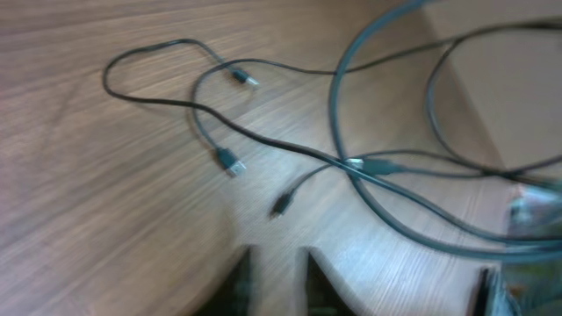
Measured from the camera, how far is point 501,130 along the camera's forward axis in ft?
2.59

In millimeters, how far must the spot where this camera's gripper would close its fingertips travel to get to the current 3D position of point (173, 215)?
182

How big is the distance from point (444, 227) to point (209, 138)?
465 millimetres

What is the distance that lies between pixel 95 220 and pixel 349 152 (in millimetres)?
320

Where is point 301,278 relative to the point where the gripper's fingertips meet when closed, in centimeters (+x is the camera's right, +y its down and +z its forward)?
(2.3, 9.7, 21.5)

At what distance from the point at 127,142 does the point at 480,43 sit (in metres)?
0.86

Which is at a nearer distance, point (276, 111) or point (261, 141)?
point (261, 141)

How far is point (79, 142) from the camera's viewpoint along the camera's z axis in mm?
223

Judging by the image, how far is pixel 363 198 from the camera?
40.8cm

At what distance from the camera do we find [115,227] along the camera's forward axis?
0.728ft

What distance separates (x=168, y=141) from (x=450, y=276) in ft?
1.67

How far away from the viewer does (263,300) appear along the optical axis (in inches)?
10.96

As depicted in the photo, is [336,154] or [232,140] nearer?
[232,140]

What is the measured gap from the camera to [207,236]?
10.35 inches

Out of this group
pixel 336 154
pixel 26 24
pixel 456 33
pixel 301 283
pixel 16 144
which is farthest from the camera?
pixel 456 33

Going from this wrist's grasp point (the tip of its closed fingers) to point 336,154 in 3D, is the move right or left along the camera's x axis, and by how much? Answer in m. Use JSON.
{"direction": "right", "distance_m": 0.078}

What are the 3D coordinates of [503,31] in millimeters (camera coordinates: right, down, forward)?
(544, -313, 690)

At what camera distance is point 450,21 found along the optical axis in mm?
747

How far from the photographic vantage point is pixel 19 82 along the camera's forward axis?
0.21m

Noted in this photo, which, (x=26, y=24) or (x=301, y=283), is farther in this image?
(x=301, y=283)

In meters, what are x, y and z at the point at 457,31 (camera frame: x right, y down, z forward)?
(0.468, -0.339, 0.747)

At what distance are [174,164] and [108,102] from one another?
2.99 inches

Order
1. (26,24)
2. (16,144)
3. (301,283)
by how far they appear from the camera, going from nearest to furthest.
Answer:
(16,144) → (26,24) → (301,283)

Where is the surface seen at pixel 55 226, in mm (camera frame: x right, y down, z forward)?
(-161, 48, 201)

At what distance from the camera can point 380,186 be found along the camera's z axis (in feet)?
1.44

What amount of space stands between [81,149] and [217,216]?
0.13m

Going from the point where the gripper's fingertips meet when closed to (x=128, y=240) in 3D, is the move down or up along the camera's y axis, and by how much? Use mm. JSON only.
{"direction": "down", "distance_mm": 31}
